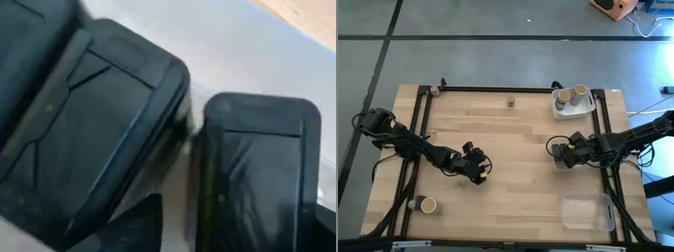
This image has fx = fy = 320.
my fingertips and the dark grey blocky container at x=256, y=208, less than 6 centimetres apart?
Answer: yes
